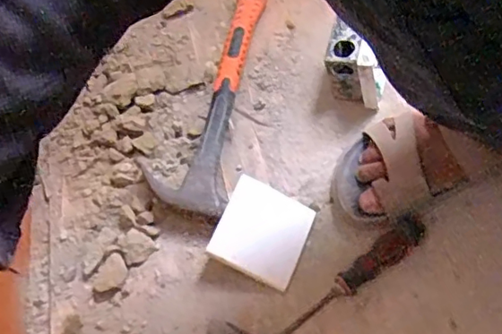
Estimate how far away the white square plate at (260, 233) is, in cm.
54.3
